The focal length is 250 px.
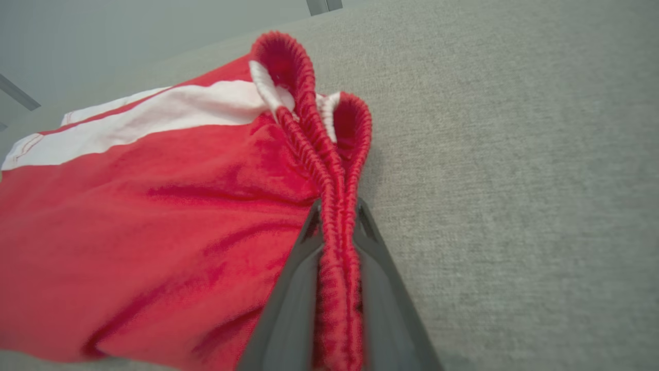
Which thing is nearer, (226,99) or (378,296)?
(378,296)

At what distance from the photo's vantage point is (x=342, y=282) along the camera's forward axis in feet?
0.233

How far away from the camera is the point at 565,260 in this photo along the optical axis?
0.257 feet

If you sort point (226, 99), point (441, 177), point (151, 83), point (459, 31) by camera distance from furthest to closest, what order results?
point (151, 83), point (459, 31), point (226, 99), point (441, 177)

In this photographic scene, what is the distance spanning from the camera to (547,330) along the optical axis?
0.071m

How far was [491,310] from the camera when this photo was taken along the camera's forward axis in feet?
0.252

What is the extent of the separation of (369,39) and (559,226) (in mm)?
165

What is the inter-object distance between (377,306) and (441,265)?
39mm

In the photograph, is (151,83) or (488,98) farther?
(151,83)

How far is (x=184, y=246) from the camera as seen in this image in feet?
0.327

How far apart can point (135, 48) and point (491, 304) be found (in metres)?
0.845

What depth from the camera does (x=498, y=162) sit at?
10.2cm

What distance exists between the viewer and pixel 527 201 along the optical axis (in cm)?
9.1

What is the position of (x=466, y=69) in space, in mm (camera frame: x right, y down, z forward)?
(76, -64, 139)

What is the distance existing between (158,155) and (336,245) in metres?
0.118

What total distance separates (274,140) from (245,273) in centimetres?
5.7

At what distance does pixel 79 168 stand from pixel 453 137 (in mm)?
215

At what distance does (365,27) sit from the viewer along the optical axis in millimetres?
203

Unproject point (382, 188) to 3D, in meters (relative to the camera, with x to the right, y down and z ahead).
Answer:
(0.023, 0.002, 0.109)

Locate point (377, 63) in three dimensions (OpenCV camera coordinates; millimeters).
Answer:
(31, -78, 162)

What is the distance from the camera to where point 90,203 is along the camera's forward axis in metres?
0.121

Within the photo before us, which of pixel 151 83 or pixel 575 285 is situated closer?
pixel 575 285

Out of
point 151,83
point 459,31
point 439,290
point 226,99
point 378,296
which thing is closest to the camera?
point 378,296
